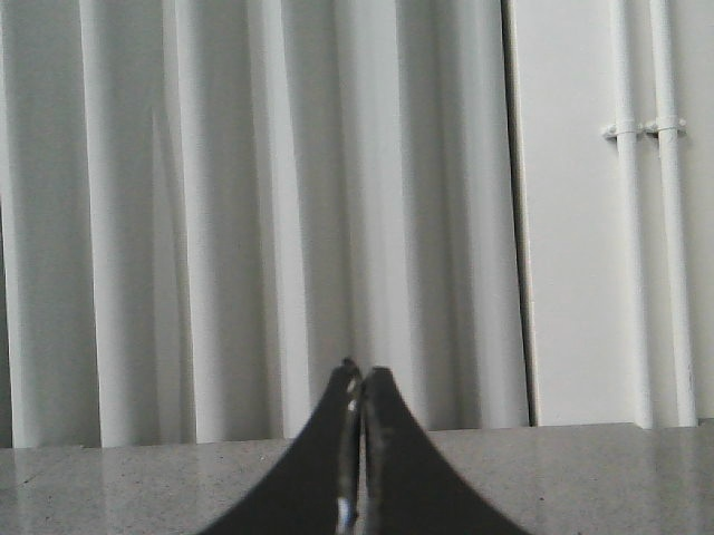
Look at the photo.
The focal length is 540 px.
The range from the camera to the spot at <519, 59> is 71.0cm.
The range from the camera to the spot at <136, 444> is 73.5cm.
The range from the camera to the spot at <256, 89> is 75.2cm.
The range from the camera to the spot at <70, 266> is 76.5cm.
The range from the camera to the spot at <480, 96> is 71.3cm.
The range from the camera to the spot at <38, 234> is 75.3cm.
